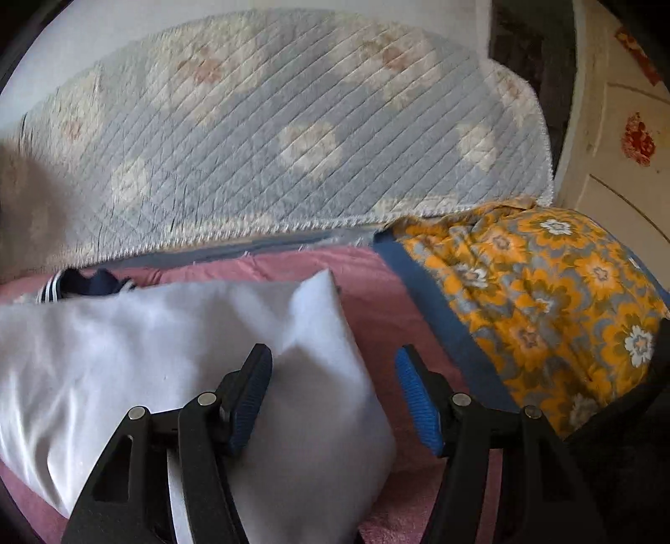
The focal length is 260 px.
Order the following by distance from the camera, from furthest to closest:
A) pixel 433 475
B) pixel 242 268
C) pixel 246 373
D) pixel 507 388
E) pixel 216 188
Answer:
pixel 216 188, pixel 242 268, pixel 507 388, pixel 433 475, pixel 246 373

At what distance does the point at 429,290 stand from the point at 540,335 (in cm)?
12.7

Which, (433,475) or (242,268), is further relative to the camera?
(242,268)

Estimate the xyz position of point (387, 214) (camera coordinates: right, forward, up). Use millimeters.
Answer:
(77, 359, 98)

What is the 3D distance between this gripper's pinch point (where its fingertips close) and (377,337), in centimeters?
7.4

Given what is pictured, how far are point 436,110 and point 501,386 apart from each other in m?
0.416

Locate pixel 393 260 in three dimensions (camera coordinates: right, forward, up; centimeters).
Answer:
(6.8, 29.2, 2.5)

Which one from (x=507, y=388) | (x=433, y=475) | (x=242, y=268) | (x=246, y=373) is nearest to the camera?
(x=246, y=373)

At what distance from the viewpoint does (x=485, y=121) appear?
1.150ft

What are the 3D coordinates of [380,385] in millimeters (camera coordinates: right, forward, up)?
(31, 162, -71)

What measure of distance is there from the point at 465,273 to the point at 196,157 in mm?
397

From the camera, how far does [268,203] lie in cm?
32.9

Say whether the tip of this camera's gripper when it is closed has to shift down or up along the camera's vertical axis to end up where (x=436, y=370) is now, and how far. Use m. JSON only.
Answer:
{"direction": "down", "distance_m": 0.029}

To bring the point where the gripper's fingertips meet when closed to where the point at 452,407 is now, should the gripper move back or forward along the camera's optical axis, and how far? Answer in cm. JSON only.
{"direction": "back", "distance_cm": 6.1}

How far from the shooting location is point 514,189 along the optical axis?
399mm

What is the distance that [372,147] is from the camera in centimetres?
34.8

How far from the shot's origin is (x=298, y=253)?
305 millimetres

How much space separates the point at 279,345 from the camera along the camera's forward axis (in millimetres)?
127

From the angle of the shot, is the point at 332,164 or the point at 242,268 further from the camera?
the point at 332,164

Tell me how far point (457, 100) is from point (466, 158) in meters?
0.113

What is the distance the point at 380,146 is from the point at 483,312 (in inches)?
11.09

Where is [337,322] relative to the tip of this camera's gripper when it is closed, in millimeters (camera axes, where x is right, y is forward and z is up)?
(0, 5, 15)

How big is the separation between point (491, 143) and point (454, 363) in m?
0.427

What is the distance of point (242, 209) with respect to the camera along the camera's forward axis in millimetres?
320

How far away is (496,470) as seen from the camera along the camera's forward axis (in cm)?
10.2

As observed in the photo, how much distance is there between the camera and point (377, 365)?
17.5cm
